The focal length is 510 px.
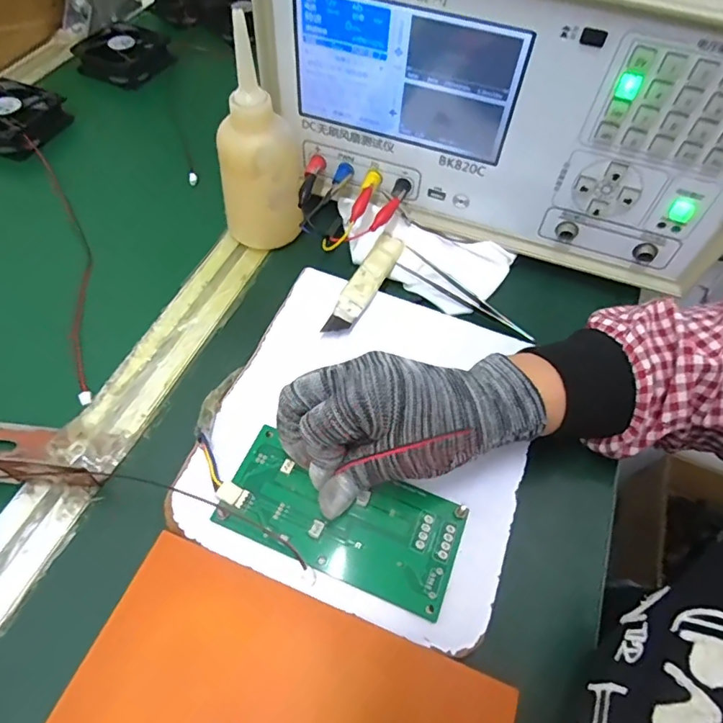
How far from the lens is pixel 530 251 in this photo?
0.415m

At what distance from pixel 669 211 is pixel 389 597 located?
1.033 ft

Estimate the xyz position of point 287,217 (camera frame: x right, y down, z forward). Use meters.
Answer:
(-0.058, -0.114, 0.405)

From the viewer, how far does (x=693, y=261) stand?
1.235 ft

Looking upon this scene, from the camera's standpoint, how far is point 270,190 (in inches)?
15.17

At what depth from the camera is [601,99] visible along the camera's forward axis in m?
0.316

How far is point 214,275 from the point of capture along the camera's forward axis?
410 mm

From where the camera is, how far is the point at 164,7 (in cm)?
62.9

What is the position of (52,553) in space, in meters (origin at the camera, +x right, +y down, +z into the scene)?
(-0.178, 0.110, 0.294)

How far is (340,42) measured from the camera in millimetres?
349

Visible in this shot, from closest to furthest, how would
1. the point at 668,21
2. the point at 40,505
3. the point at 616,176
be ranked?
the point at 668,21 → the point at 40,505 → the point at 616,176

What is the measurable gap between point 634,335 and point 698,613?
0.501 feet

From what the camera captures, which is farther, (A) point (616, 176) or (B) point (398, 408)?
(A) point (616, 176)

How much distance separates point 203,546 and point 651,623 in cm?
22.4

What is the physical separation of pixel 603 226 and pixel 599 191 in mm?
31

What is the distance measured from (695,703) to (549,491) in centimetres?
17.9

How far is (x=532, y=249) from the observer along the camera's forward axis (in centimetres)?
41.4

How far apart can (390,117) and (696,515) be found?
88.6cm

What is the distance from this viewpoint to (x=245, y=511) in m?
0.291

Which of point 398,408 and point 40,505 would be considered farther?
point 40,505

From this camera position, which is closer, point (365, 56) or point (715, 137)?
point (715, 137)

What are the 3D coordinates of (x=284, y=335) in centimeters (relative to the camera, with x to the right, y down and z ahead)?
(-5.4, -1.8, 35.9)

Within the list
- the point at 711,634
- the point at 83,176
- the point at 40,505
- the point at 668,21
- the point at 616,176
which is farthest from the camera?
the point at 83,176
